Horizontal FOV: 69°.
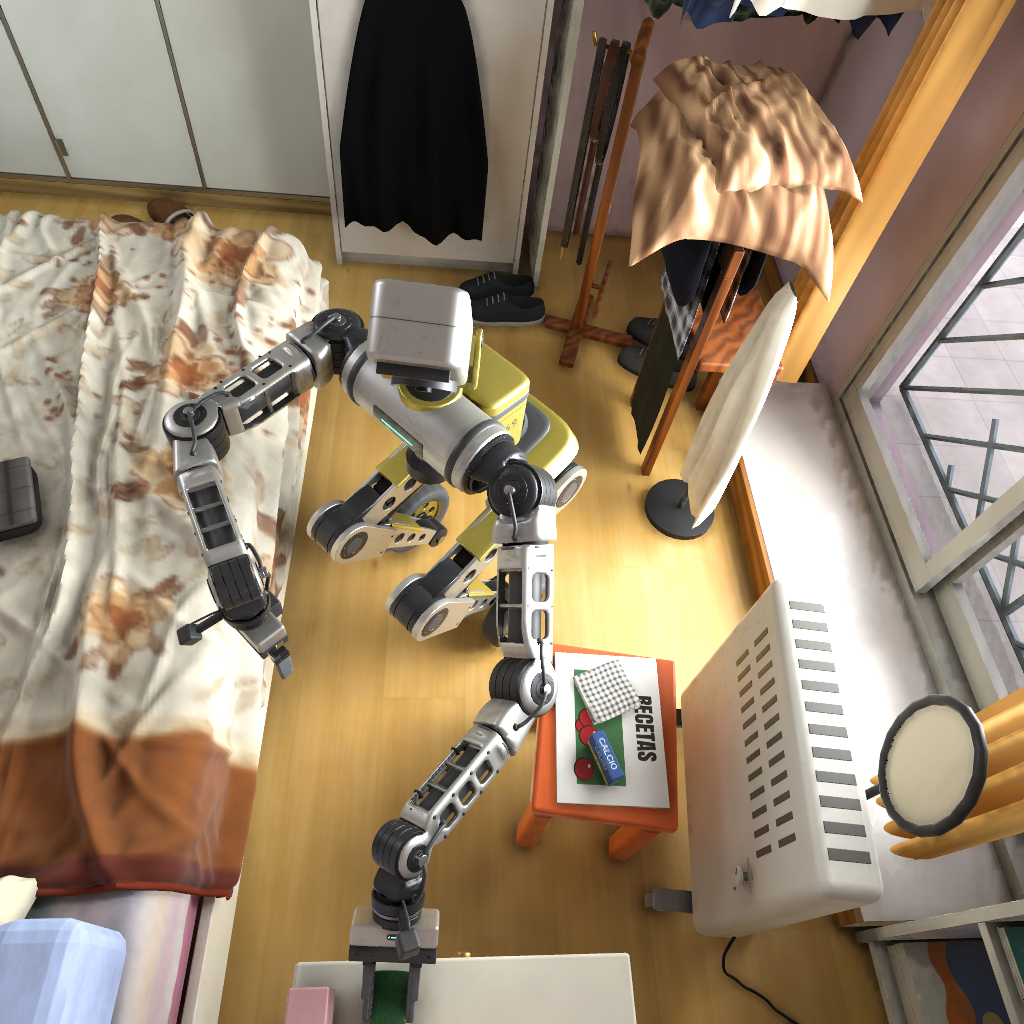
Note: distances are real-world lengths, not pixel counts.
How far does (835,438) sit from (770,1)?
1185 mm

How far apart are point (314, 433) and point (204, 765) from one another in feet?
3.798

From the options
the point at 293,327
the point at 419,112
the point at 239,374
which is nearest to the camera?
the point at 239,374

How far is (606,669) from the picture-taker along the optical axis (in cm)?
142.5

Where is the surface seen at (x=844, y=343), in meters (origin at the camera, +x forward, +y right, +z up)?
(2.243, 1.005, 0.509)

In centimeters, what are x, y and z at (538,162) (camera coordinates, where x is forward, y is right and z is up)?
(258.2, 9.2, 121.6)

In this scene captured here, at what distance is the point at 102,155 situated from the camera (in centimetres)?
251.4

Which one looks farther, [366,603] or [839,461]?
[839,461]

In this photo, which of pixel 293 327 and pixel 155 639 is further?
pixel 293 327

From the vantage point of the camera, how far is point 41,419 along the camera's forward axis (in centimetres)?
145.0

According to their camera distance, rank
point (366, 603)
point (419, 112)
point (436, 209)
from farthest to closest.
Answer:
point (436, 209), point (419, 112), point (366, 603)

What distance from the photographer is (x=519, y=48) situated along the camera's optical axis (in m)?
2.016

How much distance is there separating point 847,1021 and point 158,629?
150.9 cm

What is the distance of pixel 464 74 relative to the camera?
2027 mm

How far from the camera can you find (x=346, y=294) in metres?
2.492

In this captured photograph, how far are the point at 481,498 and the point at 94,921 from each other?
131.5 cm

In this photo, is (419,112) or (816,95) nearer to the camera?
(419,112)

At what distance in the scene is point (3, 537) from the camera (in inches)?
50.63

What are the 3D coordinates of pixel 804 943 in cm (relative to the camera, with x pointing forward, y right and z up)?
(153.5, 60.5, -89.3)

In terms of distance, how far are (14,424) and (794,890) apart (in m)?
1.586

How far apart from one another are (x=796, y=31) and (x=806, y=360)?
1071 millimetres

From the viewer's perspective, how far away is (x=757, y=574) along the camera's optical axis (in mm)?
1981

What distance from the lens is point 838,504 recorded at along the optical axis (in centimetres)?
207.4
